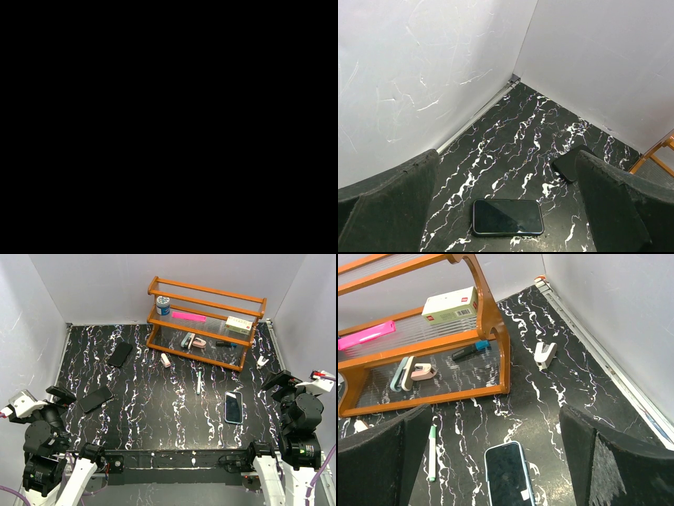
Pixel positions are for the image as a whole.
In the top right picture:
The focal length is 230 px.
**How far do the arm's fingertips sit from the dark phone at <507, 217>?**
About 35.9 centimetres.

